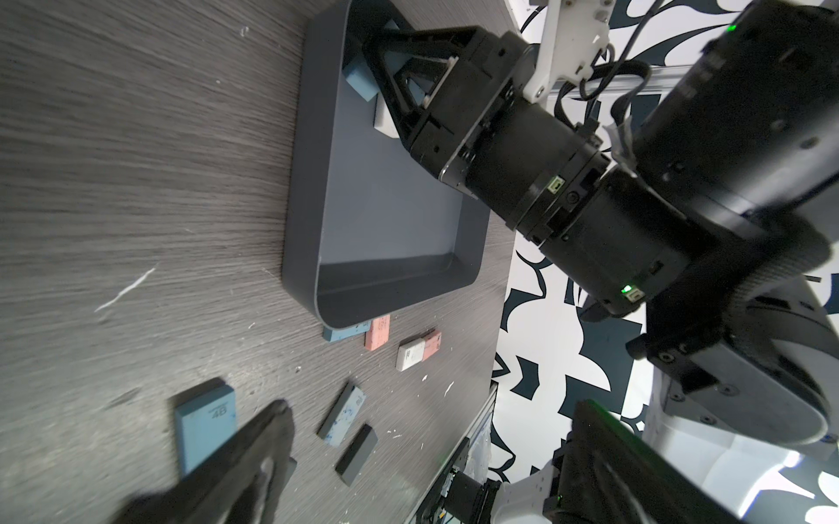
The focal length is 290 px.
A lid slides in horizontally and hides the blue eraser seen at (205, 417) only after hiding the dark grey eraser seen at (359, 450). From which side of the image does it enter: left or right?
right

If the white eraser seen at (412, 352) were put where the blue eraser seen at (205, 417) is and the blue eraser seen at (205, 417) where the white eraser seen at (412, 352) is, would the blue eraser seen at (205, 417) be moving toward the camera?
no

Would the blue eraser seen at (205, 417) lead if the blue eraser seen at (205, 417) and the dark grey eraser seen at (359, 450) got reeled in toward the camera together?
yes

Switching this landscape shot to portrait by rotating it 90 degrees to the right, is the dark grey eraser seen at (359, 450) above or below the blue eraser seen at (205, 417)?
below

